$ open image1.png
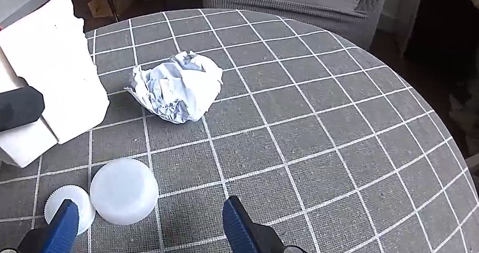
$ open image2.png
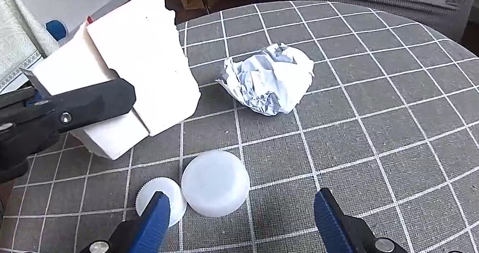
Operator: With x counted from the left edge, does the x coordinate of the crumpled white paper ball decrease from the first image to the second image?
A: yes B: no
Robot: B: no
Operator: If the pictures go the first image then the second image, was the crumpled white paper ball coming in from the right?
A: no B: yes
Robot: A: no
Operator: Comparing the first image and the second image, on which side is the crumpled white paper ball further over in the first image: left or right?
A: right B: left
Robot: B: left
